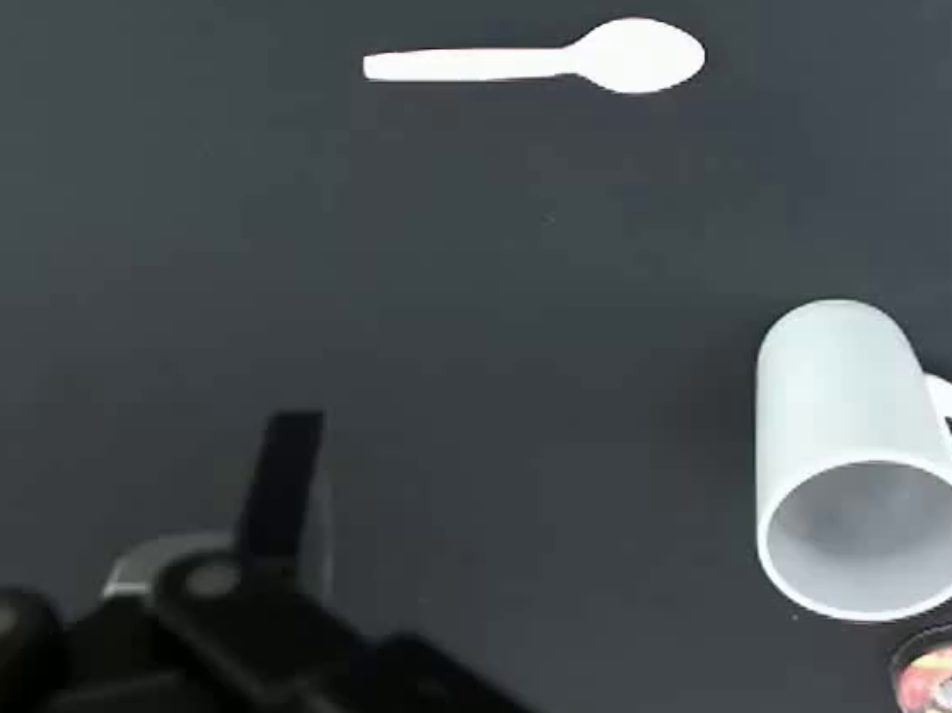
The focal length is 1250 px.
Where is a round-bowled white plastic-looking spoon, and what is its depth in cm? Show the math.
Pixel: (632, 57)
Edges: (371, 55), (705, 55)
Apparent size = 705 - 371 = 334 px
Actual size ~ 14.4 cm
Depth = focal length * actual size / apparent size = 1250 * 14.4 / 334 = 53.9 cm
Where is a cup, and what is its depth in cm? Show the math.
Pixel: (876, 500)
Edges: (835, 618), (902, 331)
Apparent size = sqrt((902 - 835)**2 + (618 - 331)**2) = 295 px
Actual size ~ 13.1 cm
Depth = focal length * actual size / apparent size = 1250 * 13.1 / 295 = 55.5 cm
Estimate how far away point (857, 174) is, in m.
0.543
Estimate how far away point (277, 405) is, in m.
0.665
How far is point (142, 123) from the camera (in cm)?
58.9
